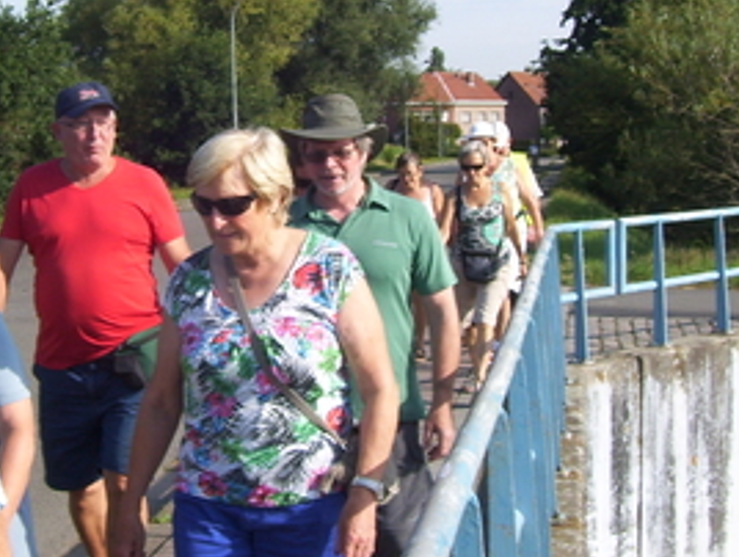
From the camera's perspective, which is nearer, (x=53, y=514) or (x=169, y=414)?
(x=169, y=414)

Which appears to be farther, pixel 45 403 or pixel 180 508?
pixel 45 403

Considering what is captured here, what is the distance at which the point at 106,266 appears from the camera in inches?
183

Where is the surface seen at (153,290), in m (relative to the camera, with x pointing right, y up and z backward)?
(-0.71, -0.04, -4.76)

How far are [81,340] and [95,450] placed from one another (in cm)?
39

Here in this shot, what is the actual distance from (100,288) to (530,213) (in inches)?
186

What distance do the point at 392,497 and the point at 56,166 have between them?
170 cm

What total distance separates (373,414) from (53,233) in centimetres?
168

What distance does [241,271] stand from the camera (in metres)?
3.37

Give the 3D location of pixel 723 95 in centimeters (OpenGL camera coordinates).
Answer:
(595, 312, -2515)

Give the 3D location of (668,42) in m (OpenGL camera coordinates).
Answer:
(5.23, 4.16, -25.99)

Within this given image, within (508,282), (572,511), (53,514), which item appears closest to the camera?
(572,511)

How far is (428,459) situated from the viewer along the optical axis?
4582 millimetres

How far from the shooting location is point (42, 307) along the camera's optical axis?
4698mm

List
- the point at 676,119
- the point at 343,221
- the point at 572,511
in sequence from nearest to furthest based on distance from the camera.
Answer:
the point at 343,221 → the point at 572,511 → the point at 676,119

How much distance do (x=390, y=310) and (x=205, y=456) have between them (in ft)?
3.39

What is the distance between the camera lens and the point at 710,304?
16552 millimetres

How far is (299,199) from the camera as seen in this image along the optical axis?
459 cm

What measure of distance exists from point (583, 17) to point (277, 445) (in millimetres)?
52115

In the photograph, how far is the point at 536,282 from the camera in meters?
5.62

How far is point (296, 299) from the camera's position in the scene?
331cm

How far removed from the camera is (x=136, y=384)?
4.66 m

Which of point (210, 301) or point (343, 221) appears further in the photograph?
point (343, 221)
